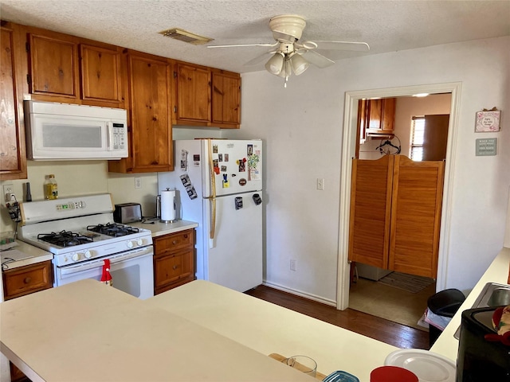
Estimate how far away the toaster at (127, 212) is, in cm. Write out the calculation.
Edges: (113, 213), (142, 213)
True size ≈ 25.3 cm
Size in pixels = 142 − 113 = 29 px
Focal length ≈ 370 px
Depth = focal length × true size ÷ size in pixels = 370 × 25.3 ÷ 29 = 322.8 cm
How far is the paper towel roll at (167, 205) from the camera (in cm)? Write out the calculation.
Edges: (168, 190), (167, 222)
True size ≈ 28.9 cm
Size in pixels = √((168 − 167)² + (222 − 190)²) = 32 px
Depth = focal length × true size ÷ size in pixels = 370 × 28.9 ÷ 32 = 334.2 cm
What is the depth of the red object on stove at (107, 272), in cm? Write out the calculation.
Edges: (106, 258), (106, 284)
True size ≈ 17.7 cm
Size in pixels = 284 − 258 = 26 px
Depth = focal length × true size ÷ size in pixels = 370 × 17.7 ÷ 26 = 251.9 cm
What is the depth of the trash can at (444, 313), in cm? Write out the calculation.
Edges: (465, 296), (429, 346)
True size ≈ 41.9 cm
Size in pixels = √((465 − 429)² + (346 − 296)²) = 62 px
Depth = focal length × true size ÷ size in pixels = 370 × 41.9 ÷ 62 = 250.0 cm
